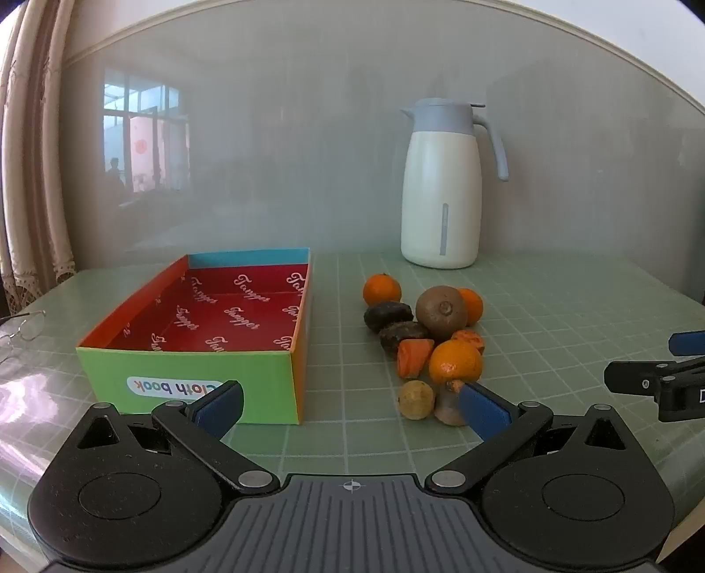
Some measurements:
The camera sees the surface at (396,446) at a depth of 18.6 centimetres.
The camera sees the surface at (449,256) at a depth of 47.9 centimetres.
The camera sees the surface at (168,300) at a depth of 33.0 centimetres.
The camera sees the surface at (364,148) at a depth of 53.7 centimetres.
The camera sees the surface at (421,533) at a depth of 4.5 centimetres.
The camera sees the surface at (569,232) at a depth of 59.6 centimetres.
